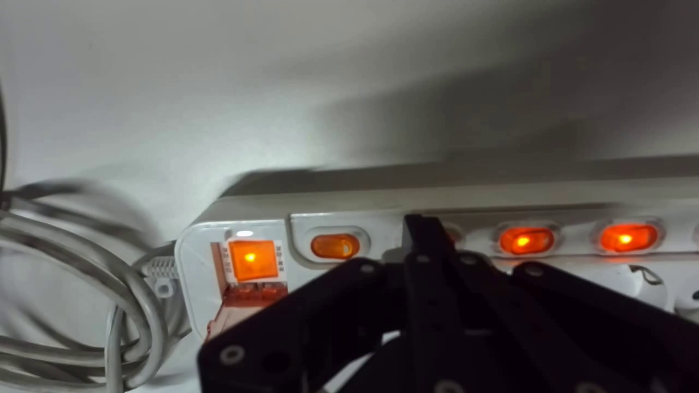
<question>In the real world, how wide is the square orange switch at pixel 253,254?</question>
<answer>2.1 centimeters</answer>
